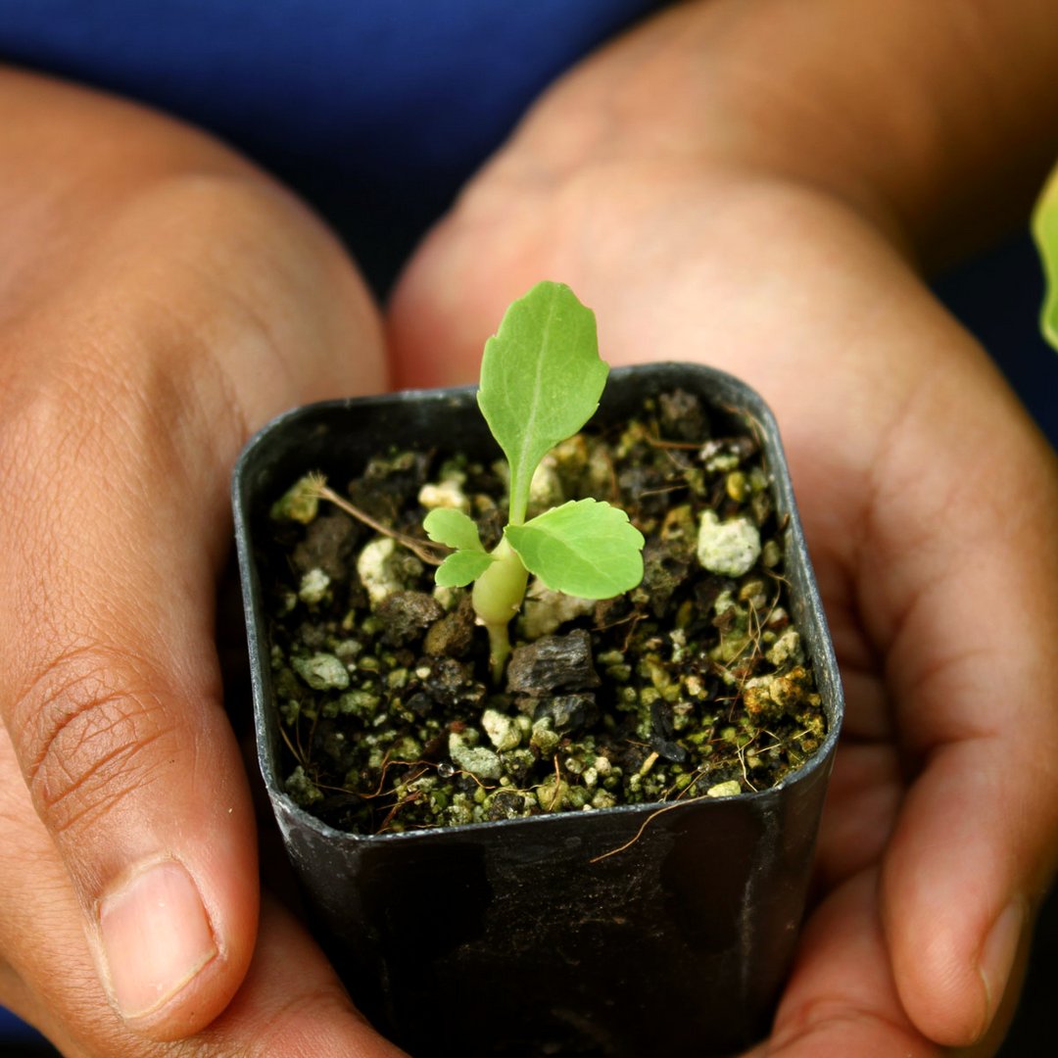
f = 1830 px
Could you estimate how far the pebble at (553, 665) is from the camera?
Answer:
Approximately 20 centimeters.
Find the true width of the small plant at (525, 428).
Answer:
I'd estimate 2 centimeters.
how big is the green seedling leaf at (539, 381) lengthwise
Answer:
close to 3 centimeters
